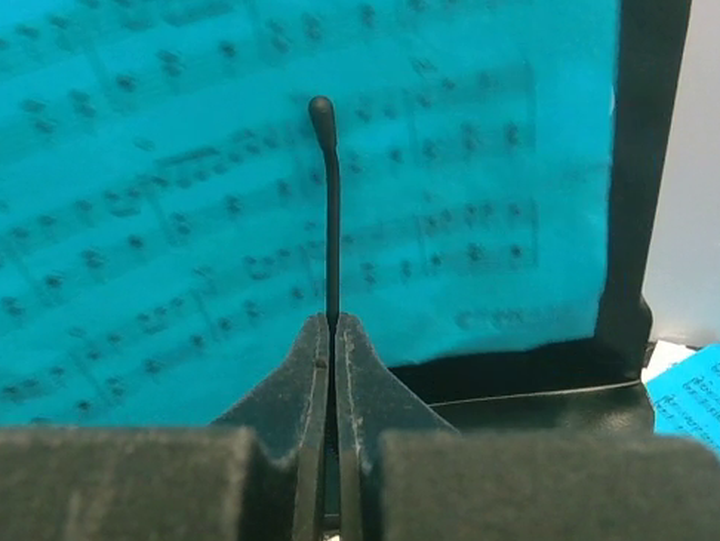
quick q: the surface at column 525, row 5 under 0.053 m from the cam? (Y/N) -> N
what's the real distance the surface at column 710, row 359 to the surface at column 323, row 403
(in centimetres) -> 73.0 cm
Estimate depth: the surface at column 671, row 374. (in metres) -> 0.682 m
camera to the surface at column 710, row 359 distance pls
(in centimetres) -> 68.7 cm
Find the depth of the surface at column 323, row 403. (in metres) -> 0.091 m
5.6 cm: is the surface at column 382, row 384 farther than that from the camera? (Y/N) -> Y
